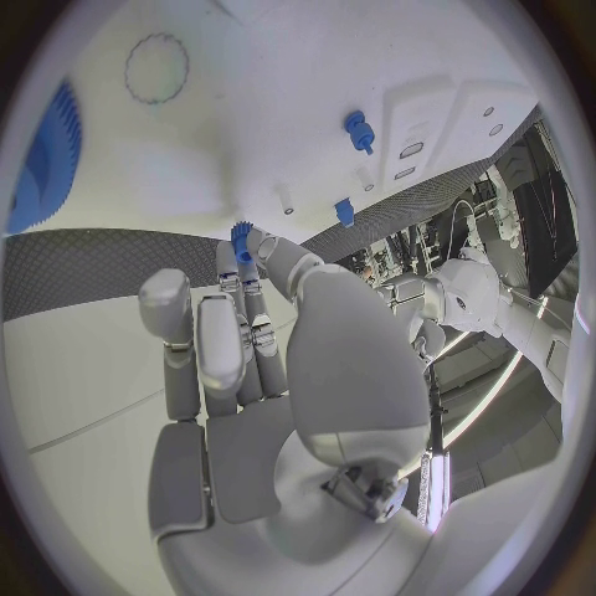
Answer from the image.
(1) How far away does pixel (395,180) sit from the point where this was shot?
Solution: 15.1 cm
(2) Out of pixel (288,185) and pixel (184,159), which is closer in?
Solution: Pixel (184,159)
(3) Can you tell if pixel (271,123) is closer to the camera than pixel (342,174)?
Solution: Yes
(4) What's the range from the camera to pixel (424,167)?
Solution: 13.0 cm
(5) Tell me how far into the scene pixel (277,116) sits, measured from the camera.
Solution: 6.3 cm
